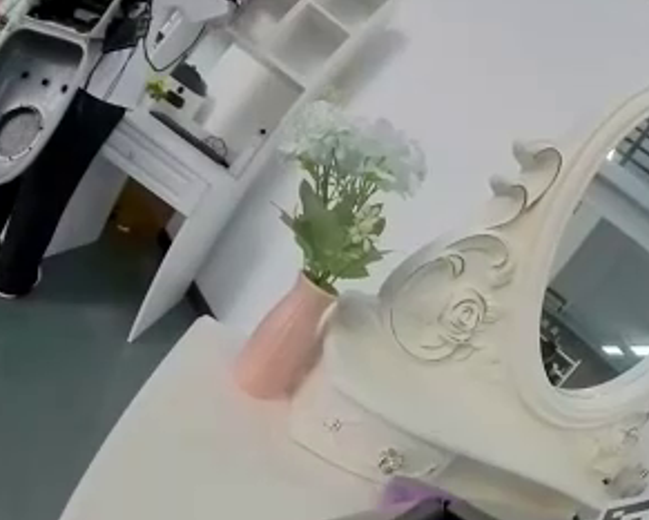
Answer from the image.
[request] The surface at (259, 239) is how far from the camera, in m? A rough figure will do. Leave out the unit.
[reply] 1.76
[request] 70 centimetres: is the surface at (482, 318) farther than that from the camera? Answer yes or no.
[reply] no
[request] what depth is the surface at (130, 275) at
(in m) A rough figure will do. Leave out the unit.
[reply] 1.83
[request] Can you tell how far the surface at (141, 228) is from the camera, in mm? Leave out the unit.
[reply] 2279
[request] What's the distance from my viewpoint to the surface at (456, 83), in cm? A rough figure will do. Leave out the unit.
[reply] 140
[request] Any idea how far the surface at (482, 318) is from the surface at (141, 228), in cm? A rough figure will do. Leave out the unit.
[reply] 238
